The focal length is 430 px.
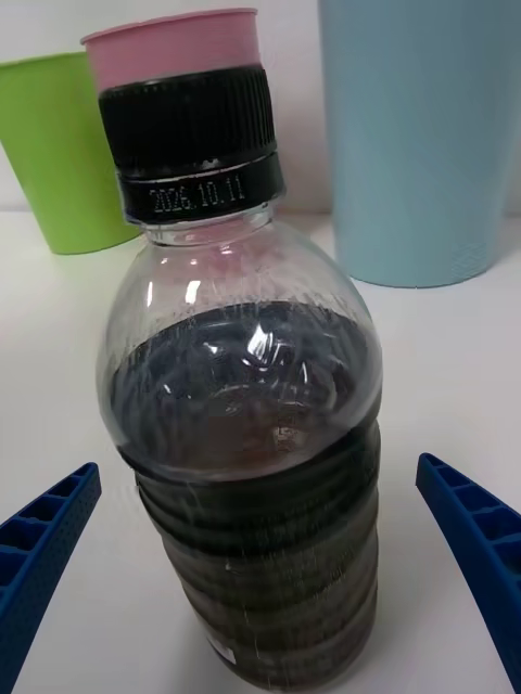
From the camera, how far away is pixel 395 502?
20.5 centimetres

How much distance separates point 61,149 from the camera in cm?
51.0

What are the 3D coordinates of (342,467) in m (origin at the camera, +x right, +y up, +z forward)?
(0.019, -0.026, 0.095)

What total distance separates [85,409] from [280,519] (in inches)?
9.54

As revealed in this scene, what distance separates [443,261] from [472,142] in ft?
0.302

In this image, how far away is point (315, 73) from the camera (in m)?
0.483

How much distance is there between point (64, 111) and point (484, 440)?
21.46 inches

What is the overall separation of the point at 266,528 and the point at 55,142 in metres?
0.558

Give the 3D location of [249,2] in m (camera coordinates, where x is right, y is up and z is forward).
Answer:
(-0.008, 0.390, 0.471)

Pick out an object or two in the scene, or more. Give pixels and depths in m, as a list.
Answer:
- bottle (245, 435): 0.084 m

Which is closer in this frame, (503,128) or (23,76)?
(503,128)

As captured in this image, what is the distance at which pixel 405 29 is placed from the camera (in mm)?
269

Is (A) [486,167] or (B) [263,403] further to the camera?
(A) [486,167]

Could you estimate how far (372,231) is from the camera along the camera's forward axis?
1.177ft

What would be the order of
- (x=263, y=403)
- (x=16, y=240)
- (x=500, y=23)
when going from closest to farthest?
(x=263, y=403) < (x=500, y=23) < (x=16, y=240)

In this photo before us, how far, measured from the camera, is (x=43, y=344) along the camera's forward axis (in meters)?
0.387

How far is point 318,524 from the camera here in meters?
0.098

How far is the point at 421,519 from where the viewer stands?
0.195m
